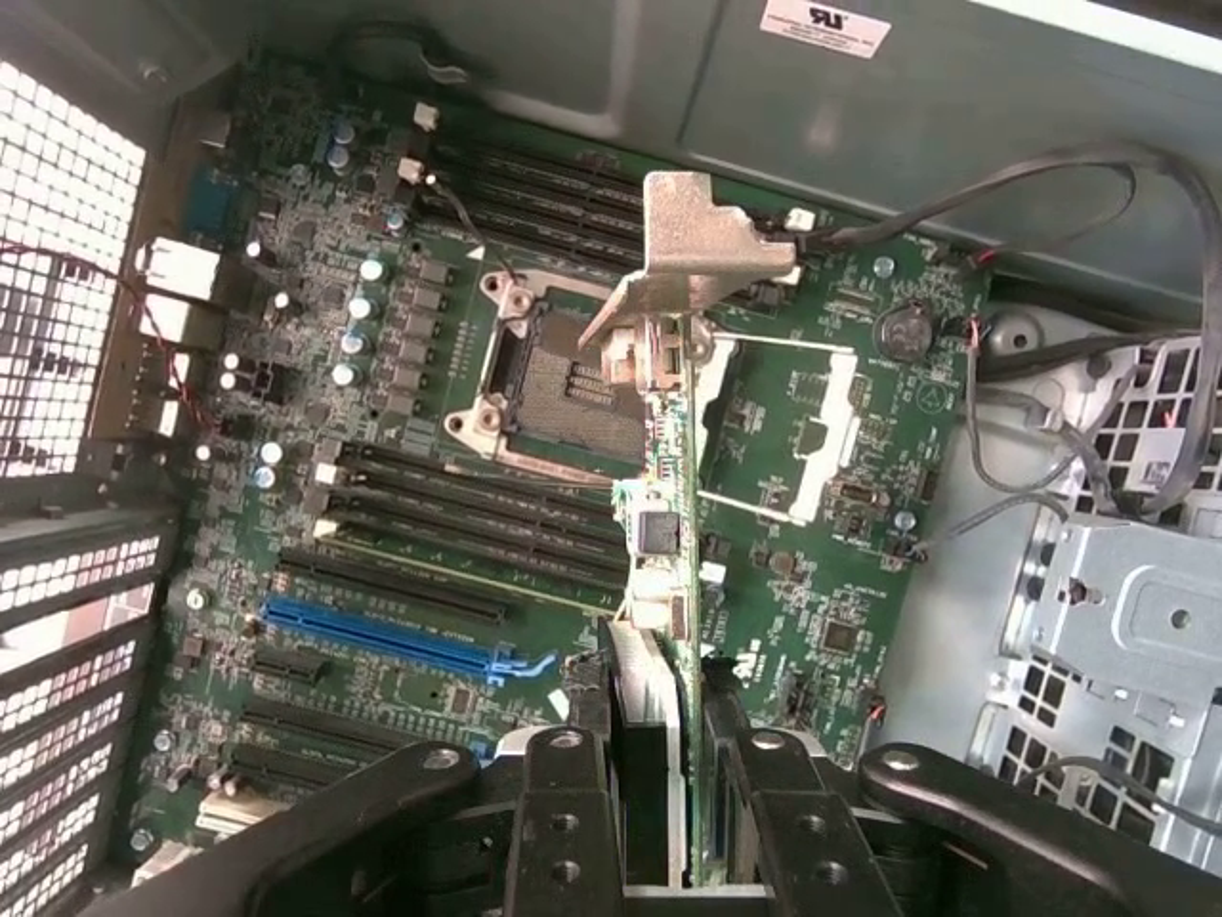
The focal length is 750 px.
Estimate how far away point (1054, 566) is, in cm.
23.0
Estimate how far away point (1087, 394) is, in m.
0.32
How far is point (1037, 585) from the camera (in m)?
0.32
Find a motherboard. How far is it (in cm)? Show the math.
Position in the image: (430, 491)
Edges: (189, 448), (895, 615)
Span in pixels = √((895 − 189)² + (615 − 448)²) = 725 px
True span ≈ 28.1 cm
Depth = focal length × true span / span in pixels = 750 × 28.1 / 725 = 29.1 cm
